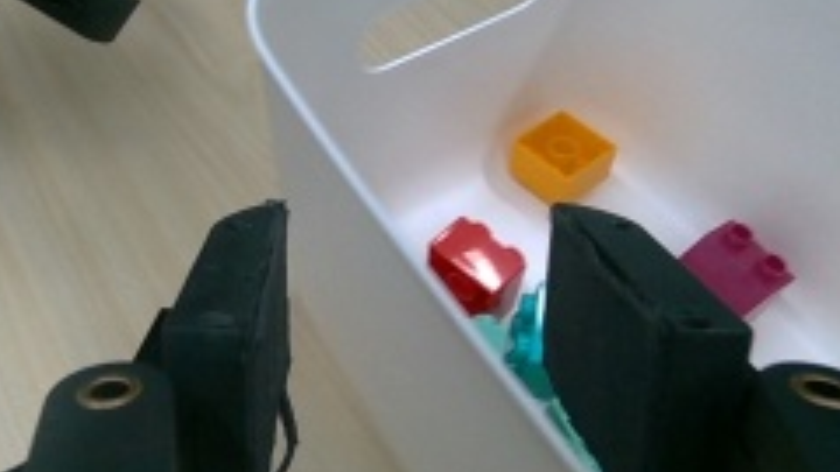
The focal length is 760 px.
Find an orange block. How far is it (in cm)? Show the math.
Pixel: (561, 155)
Edges: (529, 189), (591, 127)
Apparent size = sqrt((591 - 529)^2 + (189 - 127)^2) = 88 px
Physical size: about 3.8 cm
Distance = focal length * physical size / apparent size = 760 * 3.8 / 88 = 32.8 cm
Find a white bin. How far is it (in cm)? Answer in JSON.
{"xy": [834, 85], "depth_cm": 25.0}
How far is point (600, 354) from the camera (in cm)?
8.3
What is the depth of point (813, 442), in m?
0.06
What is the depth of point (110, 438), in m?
0.06
